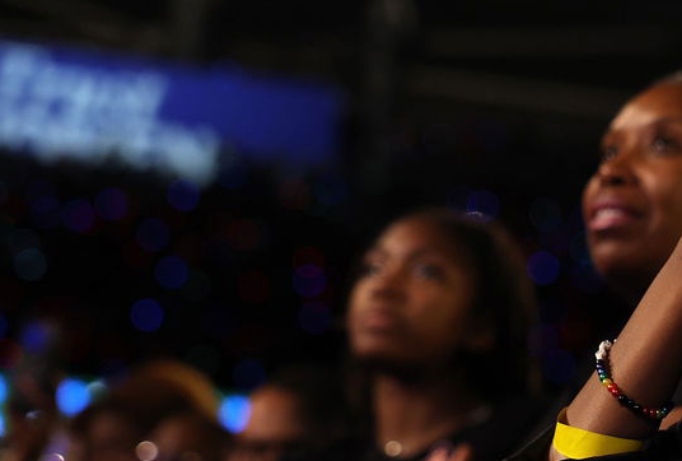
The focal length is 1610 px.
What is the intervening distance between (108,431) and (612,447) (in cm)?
272

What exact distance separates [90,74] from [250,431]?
17.5ft

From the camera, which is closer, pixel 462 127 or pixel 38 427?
pixel 38 427

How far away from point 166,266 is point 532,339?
7.18 meters

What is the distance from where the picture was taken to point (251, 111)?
8.60m

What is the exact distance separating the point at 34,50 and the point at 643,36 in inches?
171

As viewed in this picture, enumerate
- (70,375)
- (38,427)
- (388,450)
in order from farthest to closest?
(70,375) > (38,427) > (388,450)

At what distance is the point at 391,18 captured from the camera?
33.3 feet

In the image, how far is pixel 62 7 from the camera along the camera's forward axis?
36.2ft

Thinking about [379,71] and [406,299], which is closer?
[406,299]

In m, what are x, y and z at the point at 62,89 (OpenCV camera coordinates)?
(-1.42, -0.72, 8.50)

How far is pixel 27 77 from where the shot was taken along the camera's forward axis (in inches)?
334

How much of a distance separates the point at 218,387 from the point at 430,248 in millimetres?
7422

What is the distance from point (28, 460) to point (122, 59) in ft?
15.8

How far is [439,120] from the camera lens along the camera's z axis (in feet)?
37.0

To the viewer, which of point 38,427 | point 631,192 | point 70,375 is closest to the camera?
point 631,192

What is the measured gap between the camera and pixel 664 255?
6.72 ft

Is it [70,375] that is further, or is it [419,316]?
[70,375]

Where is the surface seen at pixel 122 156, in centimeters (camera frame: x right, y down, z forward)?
(-114, -39, 864)

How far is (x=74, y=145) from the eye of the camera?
8565 millimetres

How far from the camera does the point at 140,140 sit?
28.0 feet

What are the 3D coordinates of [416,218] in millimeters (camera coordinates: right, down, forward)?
(127, -20, 2711)

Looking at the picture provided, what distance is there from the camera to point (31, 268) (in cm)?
982
